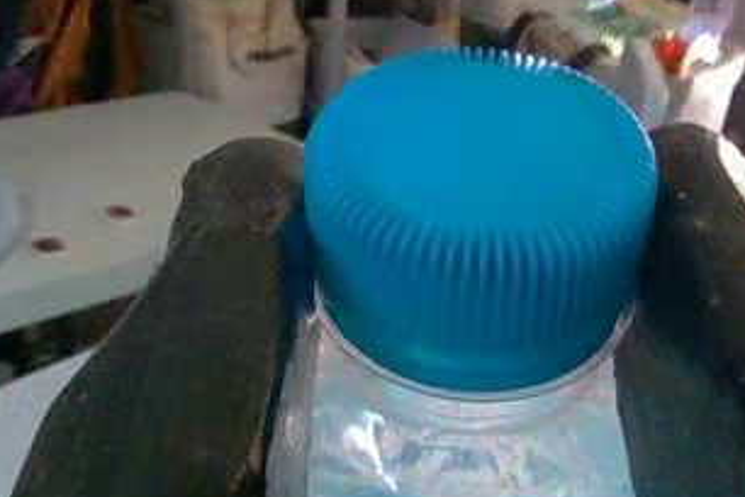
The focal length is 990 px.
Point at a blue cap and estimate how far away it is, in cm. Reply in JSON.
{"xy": [483, 186], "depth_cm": 7.9}
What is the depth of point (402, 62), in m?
0.093
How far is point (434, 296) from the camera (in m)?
0.076
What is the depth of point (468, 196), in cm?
7.8
